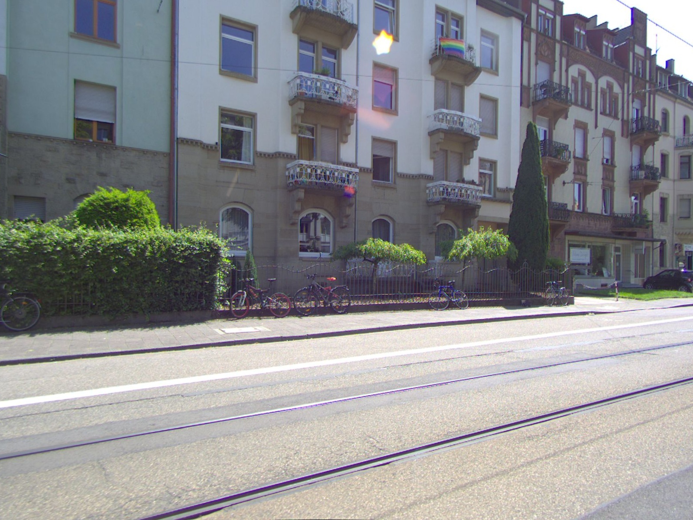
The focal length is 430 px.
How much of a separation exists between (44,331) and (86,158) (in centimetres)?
843

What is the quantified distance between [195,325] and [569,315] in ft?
36.5

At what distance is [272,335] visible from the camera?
337 inches

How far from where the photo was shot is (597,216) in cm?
3119

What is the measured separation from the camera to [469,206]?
74.8ft

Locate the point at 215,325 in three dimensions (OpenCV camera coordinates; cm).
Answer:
(-283, 137, 909)

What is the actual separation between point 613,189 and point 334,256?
24583 millimetres

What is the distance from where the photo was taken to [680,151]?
121ft

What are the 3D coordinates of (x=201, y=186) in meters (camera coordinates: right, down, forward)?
(-5.64, -2.74, 16.25)

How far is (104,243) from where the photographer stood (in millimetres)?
9224

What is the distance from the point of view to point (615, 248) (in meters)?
33.6

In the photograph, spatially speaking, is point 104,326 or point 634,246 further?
point 634,246

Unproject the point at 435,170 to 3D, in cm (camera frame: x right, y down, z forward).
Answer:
(463, -449, 2264)

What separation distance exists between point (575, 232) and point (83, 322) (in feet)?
97.9

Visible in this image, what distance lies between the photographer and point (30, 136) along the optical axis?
13.3 meters

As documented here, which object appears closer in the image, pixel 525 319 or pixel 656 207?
pixel 525 319

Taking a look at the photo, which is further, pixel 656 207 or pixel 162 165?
pixel 656 207

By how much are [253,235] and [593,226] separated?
25148mm

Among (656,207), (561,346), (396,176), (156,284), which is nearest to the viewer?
(561,346)

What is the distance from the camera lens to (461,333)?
925 cm

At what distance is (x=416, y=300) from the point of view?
14142 mm

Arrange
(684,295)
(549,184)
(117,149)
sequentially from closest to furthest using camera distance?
(117,149) → (684,295) → (549,184)

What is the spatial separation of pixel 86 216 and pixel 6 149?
5.70 meters
